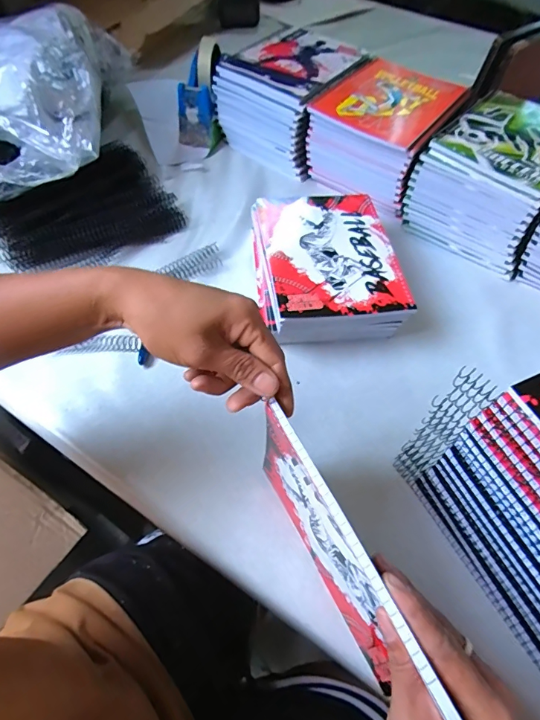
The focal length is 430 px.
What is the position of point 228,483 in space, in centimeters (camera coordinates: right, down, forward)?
(-3.9, 11.6, 40.2)

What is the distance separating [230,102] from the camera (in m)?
0.646

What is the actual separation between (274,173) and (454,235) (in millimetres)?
281

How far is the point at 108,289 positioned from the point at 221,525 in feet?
0.764

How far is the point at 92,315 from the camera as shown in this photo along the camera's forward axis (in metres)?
0.280

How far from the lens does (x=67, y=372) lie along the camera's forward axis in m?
0.464

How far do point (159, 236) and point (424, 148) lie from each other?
0.360 meters

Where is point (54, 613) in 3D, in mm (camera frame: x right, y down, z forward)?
(-220, 259, 437)

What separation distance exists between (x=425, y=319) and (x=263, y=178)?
1.080 feet

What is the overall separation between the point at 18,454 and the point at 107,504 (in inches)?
9.08

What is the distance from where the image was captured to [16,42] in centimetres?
49.5

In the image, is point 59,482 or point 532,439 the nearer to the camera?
point 532,439

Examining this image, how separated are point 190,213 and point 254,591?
19.30 inches

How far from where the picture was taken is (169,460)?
1.349ft

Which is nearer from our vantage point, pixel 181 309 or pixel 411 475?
pixel 181 309

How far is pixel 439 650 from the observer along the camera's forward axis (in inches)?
8.50

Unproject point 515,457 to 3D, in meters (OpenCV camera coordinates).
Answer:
(0.167, 0.067, 0.290)

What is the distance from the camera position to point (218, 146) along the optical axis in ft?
2.270

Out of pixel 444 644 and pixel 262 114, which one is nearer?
pixel 444 644

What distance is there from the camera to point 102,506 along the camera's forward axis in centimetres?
97.0

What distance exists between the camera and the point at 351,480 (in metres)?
0.404

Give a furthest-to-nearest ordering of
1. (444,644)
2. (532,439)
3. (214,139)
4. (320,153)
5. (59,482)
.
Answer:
(59,482)
(214,139)
(320,153)
(532,439)
(444,644)

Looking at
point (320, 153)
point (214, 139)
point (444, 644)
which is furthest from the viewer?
point (214, 139)
